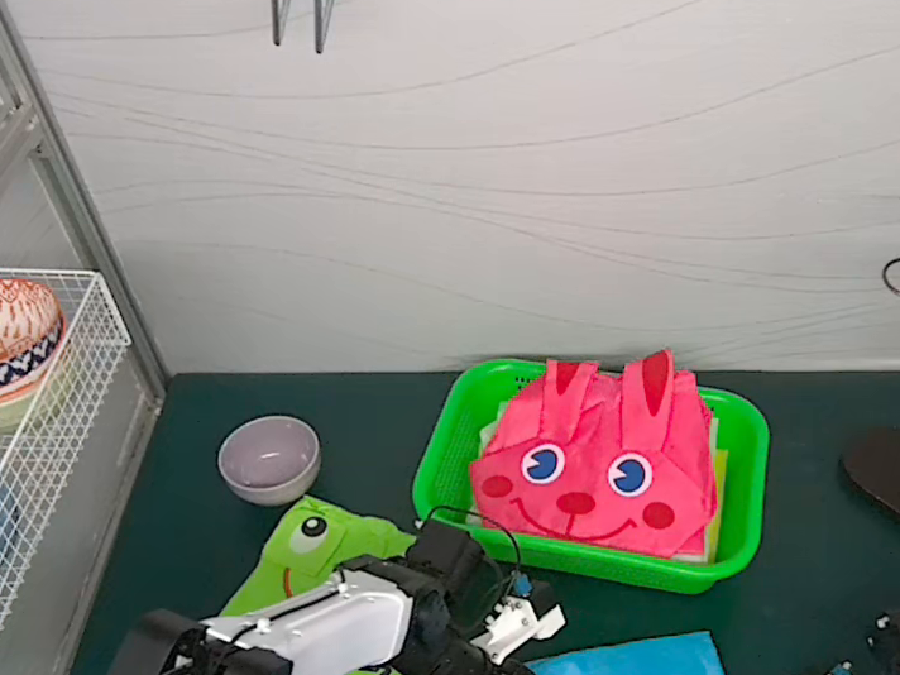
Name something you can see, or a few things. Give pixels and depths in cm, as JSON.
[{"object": "pink bunny raincoat", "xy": [623, 459], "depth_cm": 103.6}, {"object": "small purple bowl", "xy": [268, 460], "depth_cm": 110.8}]
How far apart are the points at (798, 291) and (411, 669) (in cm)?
70.4
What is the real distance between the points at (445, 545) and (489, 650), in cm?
11.3
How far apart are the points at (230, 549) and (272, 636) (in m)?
0.551
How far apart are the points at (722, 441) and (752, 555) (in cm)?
19.5
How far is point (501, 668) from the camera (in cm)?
81.9
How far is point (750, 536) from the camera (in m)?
0.960
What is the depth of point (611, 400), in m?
1.070
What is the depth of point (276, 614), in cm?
57.8
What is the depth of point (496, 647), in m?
0.837
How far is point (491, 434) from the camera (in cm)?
109.9
